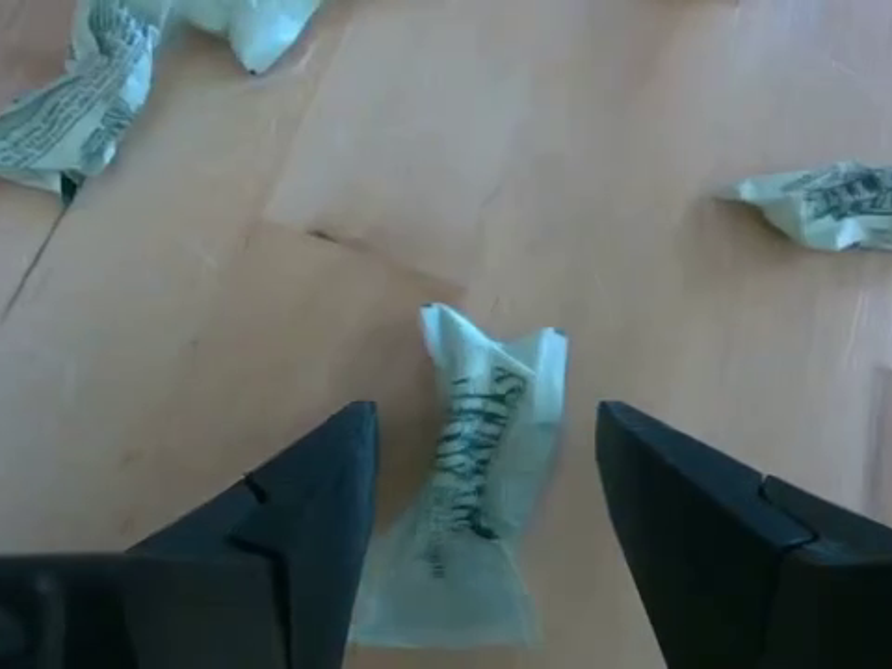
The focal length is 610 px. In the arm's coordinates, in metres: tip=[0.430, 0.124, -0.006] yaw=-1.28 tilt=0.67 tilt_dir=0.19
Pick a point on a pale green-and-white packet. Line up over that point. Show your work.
Pale green-and-white packet: pixel (848, 205)
Spot straight below the gripper: (500, 435)
Error right in the picture: about 0.075 m
Error up in the picture: about 0.049 m
Picture right, in the arm's axes = (cos(yaw), sin(yaw)) = (cos(-1.28), sin(-1.28)) = (0.287, -0.958)
Picture up, in the arm's axes = (-sin(yaw), cos(yaw)) = (0.958, 0.287)
Move = error right * picture right + error up * picture up = 0.075 * (0.287, -0.958) + 0.049 * (0.958, 0.287) = (0.068, -0.058) m
Goal = tip + move = (0.430, 0.124) + (0.068, -0.058) = (0.498, 0.066) m
Length of the move = sqrt(0.068^2 + (-0.058)^2) = 0.089 m
Lined up before the move (within 0.02 m)? 0.089 >= 0.02, so no
